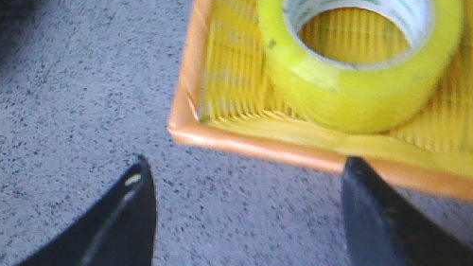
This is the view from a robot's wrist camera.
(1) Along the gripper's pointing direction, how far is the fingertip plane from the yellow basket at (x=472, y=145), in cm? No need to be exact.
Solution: Looks like 14 cm.
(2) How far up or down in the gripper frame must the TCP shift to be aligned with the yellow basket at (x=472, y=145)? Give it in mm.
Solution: You'd move 67 mm down.
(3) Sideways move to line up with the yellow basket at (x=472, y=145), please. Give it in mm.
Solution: My estimate is 136 mm right.
